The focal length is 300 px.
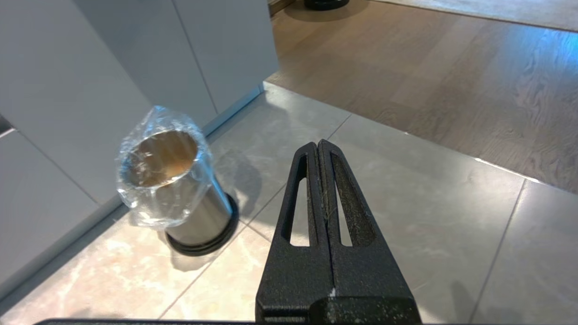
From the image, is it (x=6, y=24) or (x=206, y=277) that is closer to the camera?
(x=6, y=24)

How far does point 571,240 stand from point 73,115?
128.5 centimetres

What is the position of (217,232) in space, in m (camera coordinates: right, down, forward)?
(-0.202, 0.202, 0.854)

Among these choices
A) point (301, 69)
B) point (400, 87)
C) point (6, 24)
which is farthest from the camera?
point (301, 69)

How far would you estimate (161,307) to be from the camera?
0.768 metres

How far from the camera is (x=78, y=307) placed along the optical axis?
2.639 feet

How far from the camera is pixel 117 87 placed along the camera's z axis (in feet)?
2.609

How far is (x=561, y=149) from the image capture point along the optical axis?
0.915 meters

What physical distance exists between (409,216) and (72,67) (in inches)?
36.95

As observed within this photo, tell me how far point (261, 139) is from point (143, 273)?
582 mm

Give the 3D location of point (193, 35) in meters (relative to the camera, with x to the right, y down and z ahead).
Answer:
(-0.284, -0.380, 0.900)

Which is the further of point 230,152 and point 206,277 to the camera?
point 230,152

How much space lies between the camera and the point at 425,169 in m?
0.936

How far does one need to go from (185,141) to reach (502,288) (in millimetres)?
849

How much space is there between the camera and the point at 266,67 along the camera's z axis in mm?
1184

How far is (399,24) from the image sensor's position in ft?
5.131

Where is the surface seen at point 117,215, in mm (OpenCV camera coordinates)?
(-564, 174, 987)

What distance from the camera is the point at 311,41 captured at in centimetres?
157.6

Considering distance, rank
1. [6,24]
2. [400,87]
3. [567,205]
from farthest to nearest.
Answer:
[400,87] > [567,205] > [6,24]

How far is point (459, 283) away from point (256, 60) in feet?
3.146

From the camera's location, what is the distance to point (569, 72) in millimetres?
1146

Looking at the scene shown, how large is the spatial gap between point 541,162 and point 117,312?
1.289 m

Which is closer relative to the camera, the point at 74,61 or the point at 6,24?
the point at 6,24
